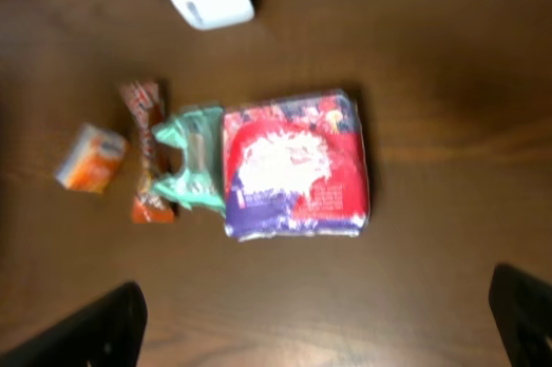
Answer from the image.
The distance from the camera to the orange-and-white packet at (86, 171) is 387 millimetres.
